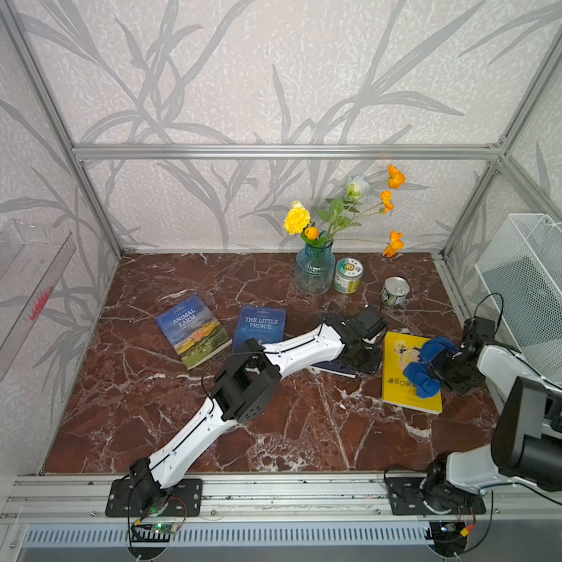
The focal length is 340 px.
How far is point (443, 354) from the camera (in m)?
0.840
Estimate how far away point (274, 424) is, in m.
0.860
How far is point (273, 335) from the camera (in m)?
0.998
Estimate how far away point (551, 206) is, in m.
0.814
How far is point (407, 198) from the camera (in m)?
1.117
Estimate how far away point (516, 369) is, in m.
0.542
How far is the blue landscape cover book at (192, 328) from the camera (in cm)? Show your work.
Edges: (169, 342), (214, 315)
True span ~ 15.1 cm
Span in the image = sqrt((214 - 169)**2 + (342 - 315)**2) = 52 px
Distance = focal length * true span / span in the image = 340 * 15.1 / 52 = 98.7 cm
